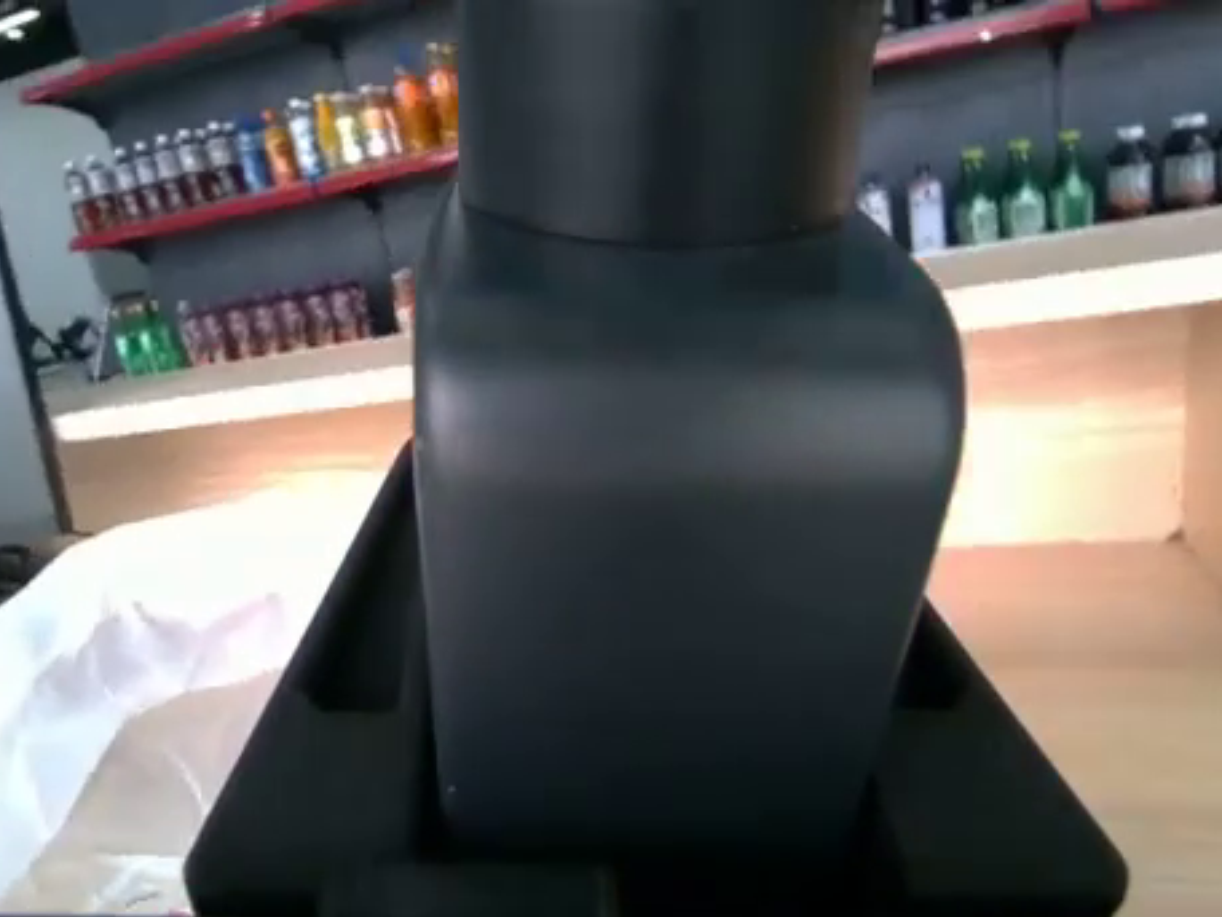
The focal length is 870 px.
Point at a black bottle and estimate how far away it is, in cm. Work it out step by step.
Position in the image: (690, 416)
Edge pixels: (419, 430), (960, 430)
Apparent size = 960 - 419 = 541 px
Real size ~ 3.5 cm
Distance = focal length * real size / apparent size = 870 * 3.5 / 541 = 5.6 cm
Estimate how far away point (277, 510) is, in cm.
44.3
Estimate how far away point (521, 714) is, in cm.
6.6
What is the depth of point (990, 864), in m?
0.066
